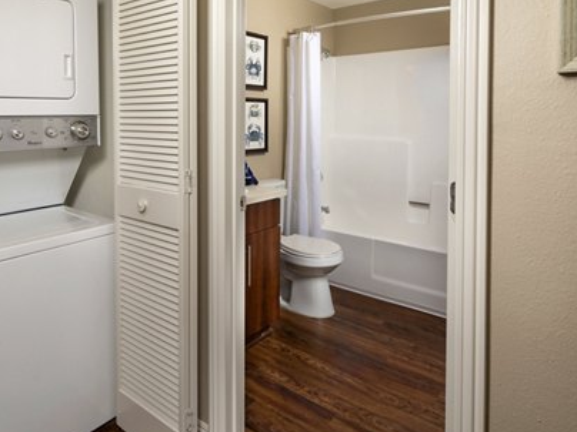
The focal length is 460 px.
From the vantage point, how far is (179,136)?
1.58m

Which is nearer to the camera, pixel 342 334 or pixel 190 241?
pixel 190 241

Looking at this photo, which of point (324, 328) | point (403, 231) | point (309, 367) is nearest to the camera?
point (309, 367)

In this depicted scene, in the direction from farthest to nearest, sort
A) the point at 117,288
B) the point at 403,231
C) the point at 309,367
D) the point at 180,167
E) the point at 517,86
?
the point at 403,231, the point at 309,367, the point at 117,288, the point at 180,167, the point at 517,86

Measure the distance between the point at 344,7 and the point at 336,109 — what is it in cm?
93

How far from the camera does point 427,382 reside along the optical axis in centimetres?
245

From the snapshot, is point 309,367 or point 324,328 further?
point 324,328

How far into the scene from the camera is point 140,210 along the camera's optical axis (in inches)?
68.5

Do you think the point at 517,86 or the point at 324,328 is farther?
the point at 324,328

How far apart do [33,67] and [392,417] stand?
2064mm

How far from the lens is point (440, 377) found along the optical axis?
8.23ft

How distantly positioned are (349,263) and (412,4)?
2.16 metres

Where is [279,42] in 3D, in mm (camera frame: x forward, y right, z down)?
(3577, -76, -1374)

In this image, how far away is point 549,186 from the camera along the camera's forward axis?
3.52ft

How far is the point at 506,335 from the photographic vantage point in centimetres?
117

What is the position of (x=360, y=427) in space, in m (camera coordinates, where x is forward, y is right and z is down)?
(2.08, 0.30, 0.91)

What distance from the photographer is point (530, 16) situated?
41.1 inches

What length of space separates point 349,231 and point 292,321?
119cm

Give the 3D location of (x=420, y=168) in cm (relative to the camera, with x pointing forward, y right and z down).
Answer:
(377, 105, -38)

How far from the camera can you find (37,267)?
5.33 ft

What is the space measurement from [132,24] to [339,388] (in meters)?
1.91

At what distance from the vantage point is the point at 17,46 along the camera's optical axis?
1.53 metres

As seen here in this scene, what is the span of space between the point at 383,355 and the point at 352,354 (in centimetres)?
18
